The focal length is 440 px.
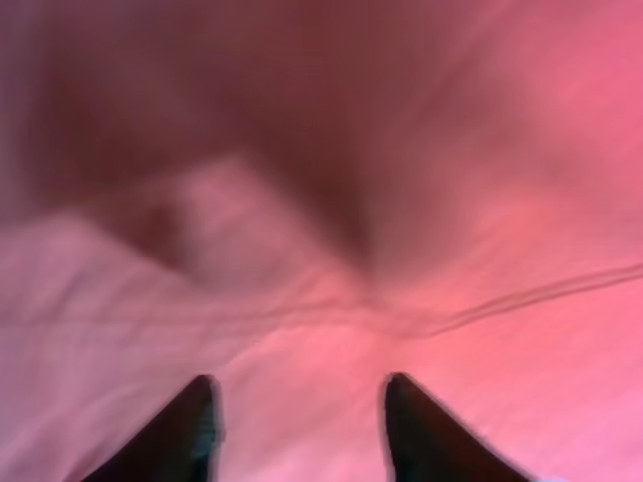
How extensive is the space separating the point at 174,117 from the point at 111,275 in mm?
49

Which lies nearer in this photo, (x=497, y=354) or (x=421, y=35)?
(x=421, y=35)

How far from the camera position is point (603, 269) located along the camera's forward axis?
13.6cm

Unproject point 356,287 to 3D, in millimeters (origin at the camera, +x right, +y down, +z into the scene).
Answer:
(10, 14, 129)

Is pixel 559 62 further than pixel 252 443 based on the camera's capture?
No

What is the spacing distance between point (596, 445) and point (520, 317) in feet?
0.256

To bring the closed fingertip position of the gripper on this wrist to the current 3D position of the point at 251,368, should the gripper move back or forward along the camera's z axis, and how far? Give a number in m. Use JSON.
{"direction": "forward", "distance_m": 0.043}

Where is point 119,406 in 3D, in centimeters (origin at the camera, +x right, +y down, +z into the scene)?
(-6.7, 5.5, 14.0)

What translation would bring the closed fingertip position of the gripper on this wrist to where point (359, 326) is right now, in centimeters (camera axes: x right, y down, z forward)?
(1.7, -0.8, 4.0)

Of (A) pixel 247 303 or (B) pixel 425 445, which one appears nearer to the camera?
(B) pixel 425 445

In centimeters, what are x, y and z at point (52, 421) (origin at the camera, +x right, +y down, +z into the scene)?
(-9.0, 6.0, 14.0)

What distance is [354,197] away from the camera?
11.6 cm

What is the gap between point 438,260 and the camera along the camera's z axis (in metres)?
0.128

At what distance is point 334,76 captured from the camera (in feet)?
0.336

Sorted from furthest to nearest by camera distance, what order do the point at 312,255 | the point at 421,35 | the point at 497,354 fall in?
the point at 497,354 > the point at 312,255 > the point at 421,35

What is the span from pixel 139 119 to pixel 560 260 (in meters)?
0.124

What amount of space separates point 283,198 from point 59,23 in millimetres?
64

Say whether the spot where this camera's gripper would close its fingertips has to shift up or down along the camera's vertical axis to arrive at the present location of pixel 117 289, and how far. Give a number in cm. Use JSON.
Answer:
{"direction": "up", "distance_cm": 2.0}

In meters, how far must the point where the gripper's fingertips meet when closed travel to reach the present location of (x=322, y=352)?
0.044

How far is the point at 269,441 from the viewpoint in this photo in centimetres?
15.4

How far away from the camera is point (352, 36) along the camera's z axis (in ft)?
0.325

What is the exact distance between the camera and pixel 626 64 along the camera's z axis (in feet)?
0.358

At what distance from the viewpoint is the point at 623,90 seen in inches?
4.41

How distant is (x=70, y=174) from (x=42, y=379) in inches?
2.78

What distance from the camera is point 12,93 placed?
96 millimetres

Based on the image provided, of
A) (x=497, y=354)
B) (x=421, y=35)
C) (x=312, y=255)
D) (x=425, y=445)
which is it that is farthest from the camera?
(x=497, y=354)

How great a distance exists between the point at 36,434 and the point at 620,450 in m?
0.219
